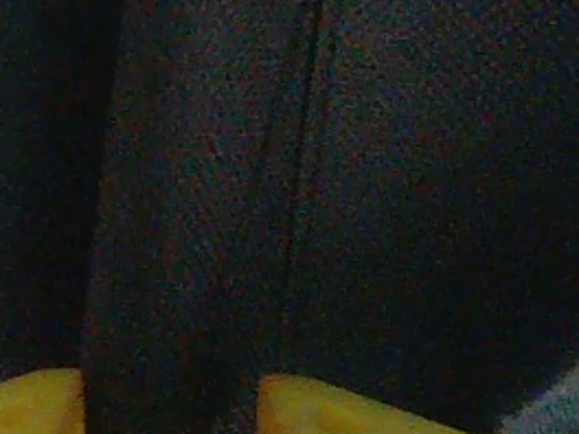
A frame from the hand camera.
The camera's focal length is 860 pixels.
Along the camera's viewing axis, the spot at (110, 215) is 9 centimeters out.
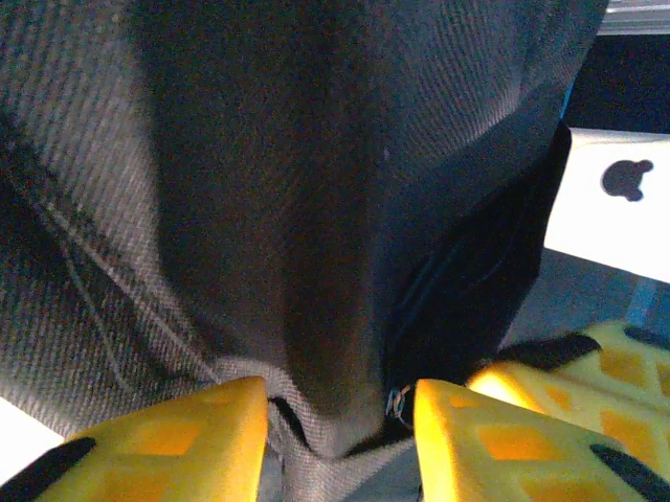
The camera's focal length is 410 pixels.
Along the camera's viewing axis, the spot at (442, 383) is 9 centimeters out.
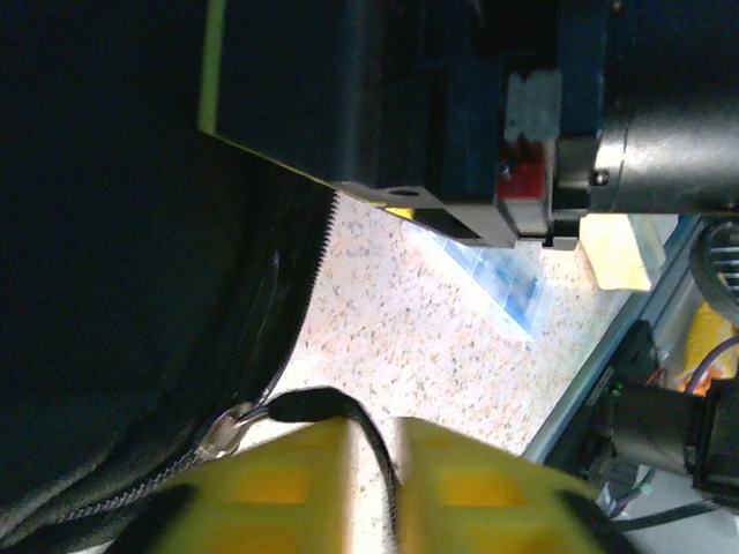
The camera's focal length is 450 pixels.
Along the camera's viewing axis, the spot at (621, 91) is 7 centimeters out.
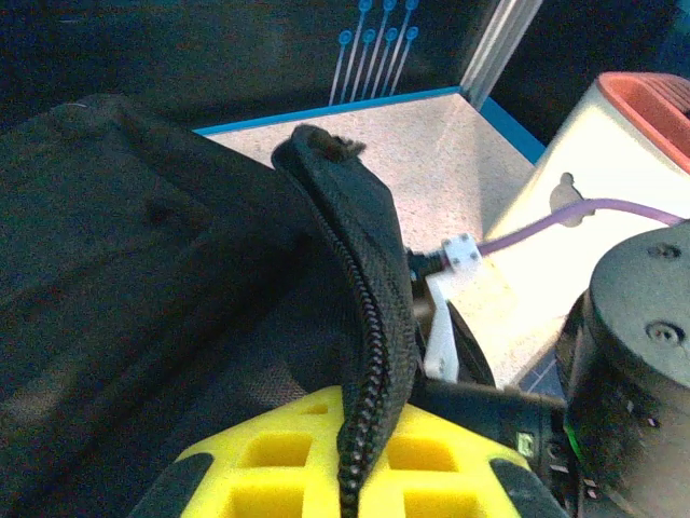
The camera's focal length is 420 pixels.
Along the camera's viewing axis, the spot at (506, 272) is 46 centimeters out.
